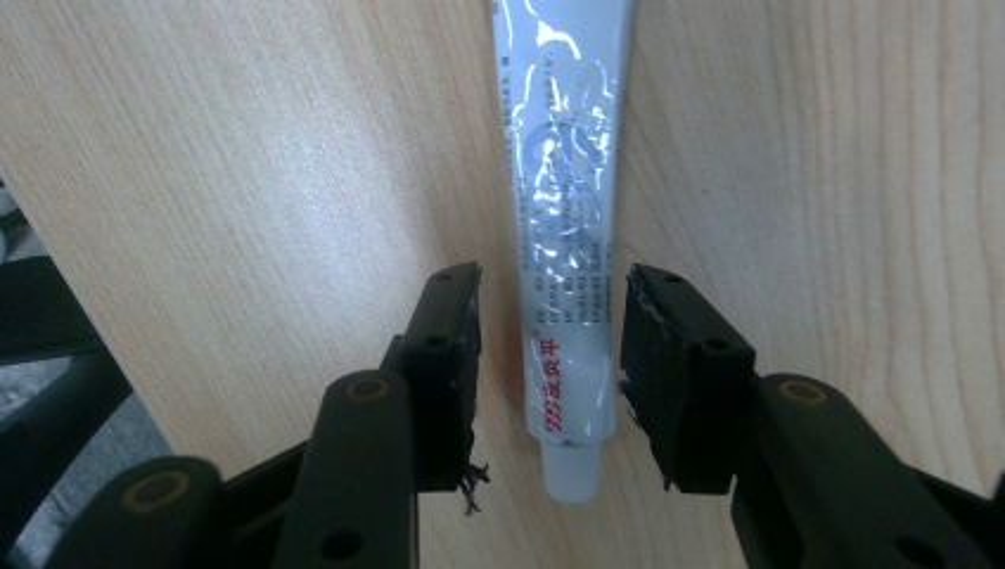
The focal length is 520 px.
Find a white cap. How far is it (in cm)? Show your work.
Pixel: (570, 461)
Edges: (546, 472), (598, 472)
Size in pixels = 598 − 546 = 52 px
Real size ≈ 1.3 cm
Depth = focal length × real size / size in pixels = 520 × 1.3 / 52 = 13.0 cm
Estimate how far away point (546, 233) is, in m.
0.109
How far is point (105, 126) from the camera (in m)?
0.112
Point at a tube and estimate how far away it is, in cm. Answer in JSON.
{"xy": [560, 36], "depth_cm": 10.3}
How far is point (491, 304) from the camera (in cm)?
12.9
